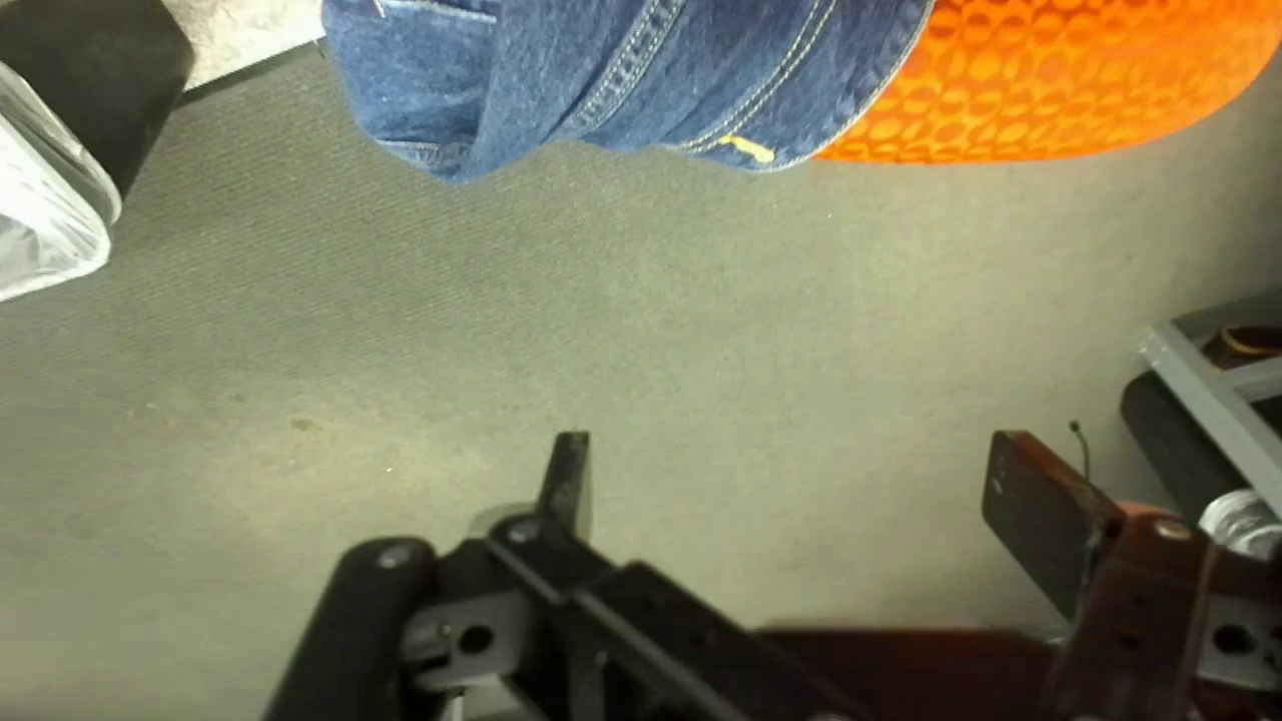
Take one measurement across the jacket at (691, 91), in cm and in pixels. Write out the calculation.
Actual span ≈ 24.0 cm
Opposite edges: (345, 91), (881, 91)
Span in the image = 881 − 345 = 536 px
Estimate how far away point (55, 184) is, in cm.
85.9
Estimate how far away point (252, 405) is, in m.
1.704
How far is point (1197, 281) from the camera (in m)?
1.780
